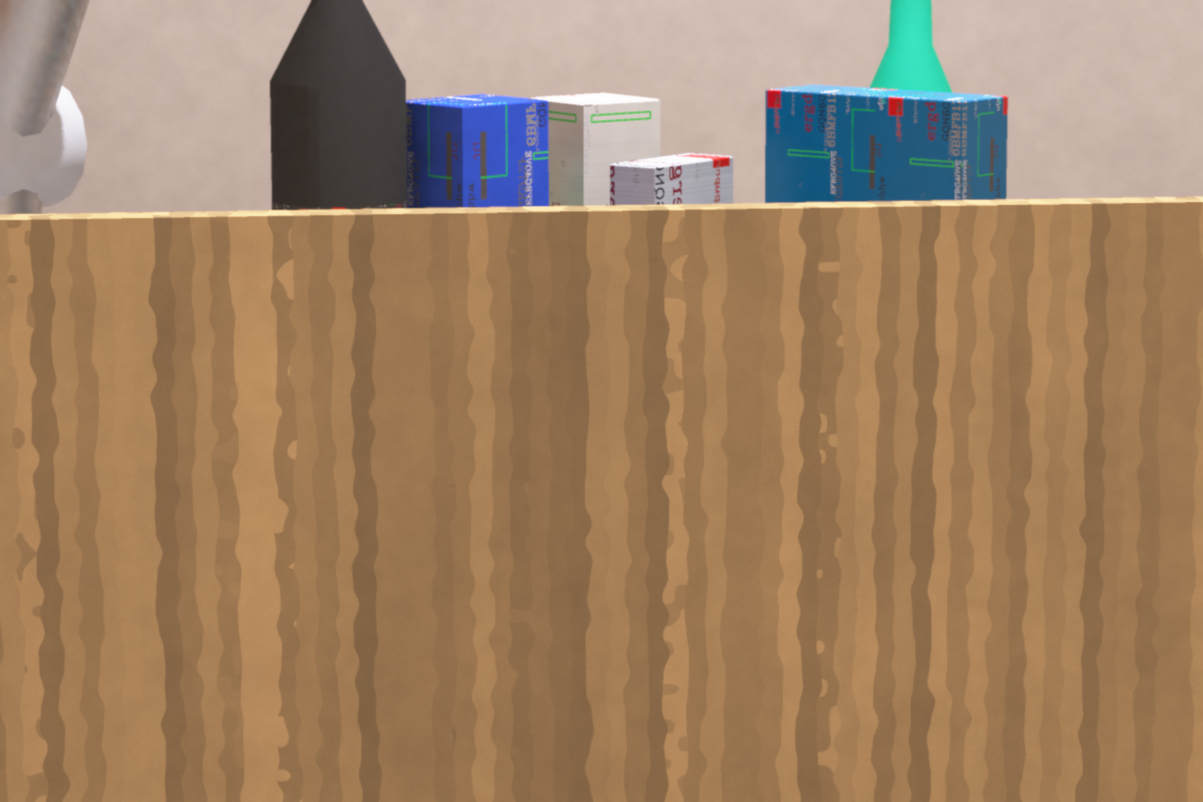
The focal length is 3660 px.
From where the picture was taken, the spot at pixel x=563, y=186 is about 2.59 meters away.
The spot at pixel x=936, y=172 is at a depth of 2.39 meters.
Relative to the camera, the spot at pixel x=566, y=280 sits at a depth of 1.54 meters.
The distance between the camera and the spot at pixel x=59, y=200 comes out to 2.47 meters.
Comparing the spot at pixel x=974, y=238 with the spot at pixel x=405, y=141, the nearer to the camera is the spot at pixel x=974, y=238.
The straight-line distance between the spot at pixel x=566, y=280 and the spot at pixel x=974, y=238 is 0.18 meters.
Measured from the camera, the spot at pixel x=900, y=12 is 2.62 meters away.
Going straight from the spot at pixel x=59, y=200 to the spot at pixel x=405, y=141 covers 0.26 meters.
